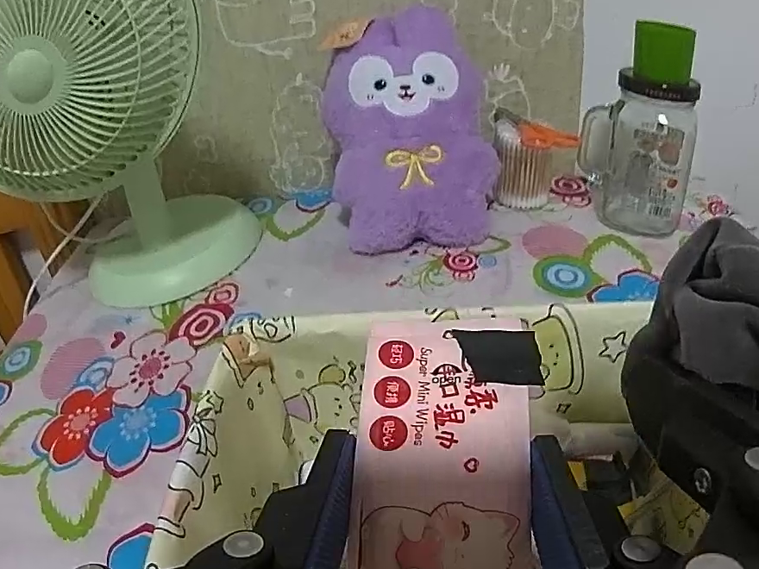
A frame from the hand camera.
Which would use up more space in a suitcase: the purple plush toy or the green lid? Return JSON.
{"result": "the purple plush toy"}
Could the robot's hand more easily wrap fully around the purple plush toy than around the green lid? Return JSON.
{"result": "no"}
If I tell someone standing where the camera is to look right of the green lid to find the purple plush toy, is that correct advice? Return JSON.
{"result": "no"}
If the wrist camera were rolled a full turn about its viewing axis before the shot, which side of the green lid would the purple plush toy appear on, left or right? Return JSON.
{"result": "left"}
